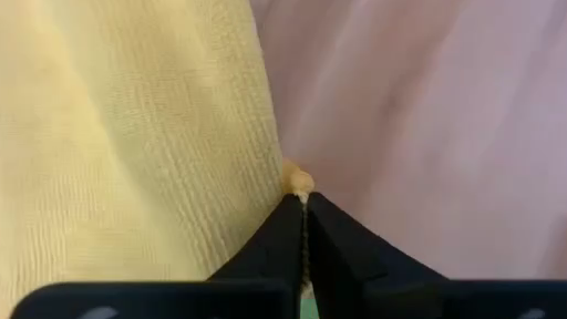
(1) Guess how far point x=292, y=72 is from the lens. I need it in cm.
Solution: 15.1 centimetres
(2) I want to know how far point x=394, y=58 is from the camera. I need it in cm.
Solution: 15.7 centimetres
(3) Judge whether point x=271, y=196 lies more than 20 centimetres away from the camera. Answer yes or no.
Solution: no
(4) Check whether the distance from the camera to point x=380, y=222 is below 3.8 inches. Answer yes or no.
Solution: no
